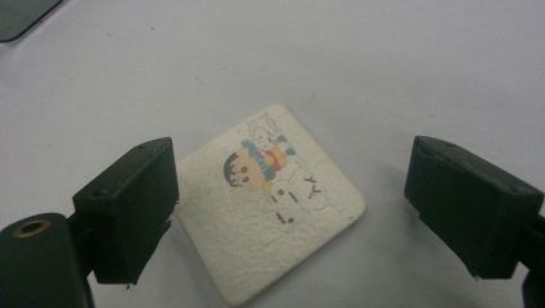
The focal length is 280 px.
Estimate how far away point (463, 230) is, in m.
0.069
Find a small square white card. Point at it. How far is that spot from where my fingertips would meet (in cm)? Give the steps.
Where the fingertips would meet: at (294, 170), depth ~ 11.2 cm
Small square white card: at (271, 200), depth ~ 10.0 cm
Ahead = object depth - fingertip depth = 10.0 - 11.2 = -1.2 cm
Right of the fingertips ~ -0.9 cm
Down from the fingertips ~ 1.0 cm
Straight-line distance = sqrt(ahead**2 + right**2 + down**2) = sqrt((-1.2)**2 + (-0.9)**2 + 1.0**2) = 1.8 cm
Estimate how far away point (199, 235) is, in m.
0.101
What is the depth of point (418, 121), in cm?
11.6
